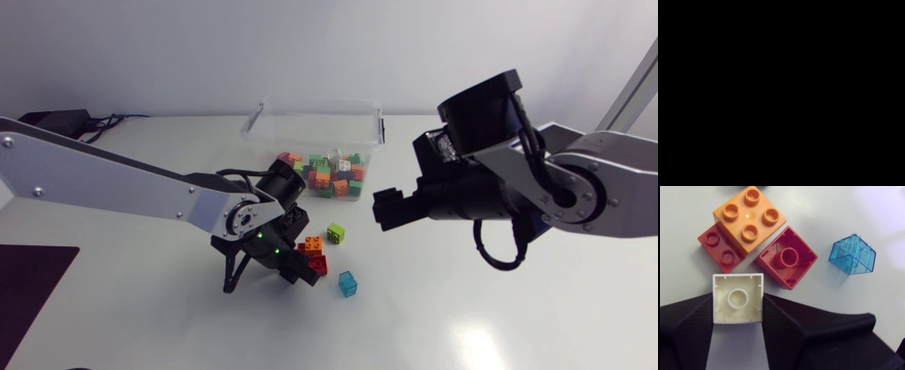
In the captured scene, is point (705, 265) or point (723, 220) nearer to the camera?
point (723, 220)

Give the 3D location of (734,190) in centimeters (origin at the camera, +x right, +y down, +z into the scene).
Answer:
(-3.8, -7.5, 11.5)

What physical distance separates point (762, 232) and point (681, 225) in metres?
0.073

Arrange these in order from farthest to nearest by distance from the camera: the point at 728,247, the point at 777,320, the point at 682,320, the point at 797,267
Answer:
the point at 797,267 → the point at 728,247 → the point at 777,320 → the point at 682,320

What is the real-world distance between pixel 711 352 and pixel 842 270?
0.446ft

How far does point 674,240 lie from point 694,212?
2.9cm

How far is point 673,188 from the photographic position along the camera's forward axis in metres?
0.097

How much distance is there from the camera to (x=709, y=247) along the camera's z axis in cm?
9.1

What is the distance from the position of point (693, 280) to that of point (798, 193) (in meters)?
0.121

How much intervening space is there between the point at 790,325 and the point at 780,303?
2.4 cm

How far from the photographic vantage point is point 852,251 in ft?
0.388

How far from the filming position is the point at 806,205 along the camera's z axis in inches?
5.40

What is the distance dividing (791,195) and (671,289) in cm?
13.3

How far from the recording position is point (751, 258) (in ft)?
0.392

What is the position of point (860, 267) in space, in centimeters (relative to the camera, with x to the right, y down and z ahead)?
(7.0, -0.6, 12.8)

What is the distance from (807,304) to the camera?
134 mm

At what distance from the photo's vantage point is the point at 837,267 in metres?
0.145

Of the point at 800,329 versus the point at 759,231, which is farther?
the point at 759,231

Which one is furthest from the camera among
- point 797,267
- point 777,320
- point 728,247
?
point 797,267

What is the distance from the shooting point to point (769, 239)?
0.409 feet

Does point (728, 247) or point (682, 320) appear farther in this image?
point (728, 247)

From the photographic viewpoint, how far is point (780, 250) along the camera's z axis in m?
0.112

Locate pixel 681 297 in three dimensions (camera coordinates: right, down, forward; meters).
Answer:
(-0.075, 0.017, 0.102)
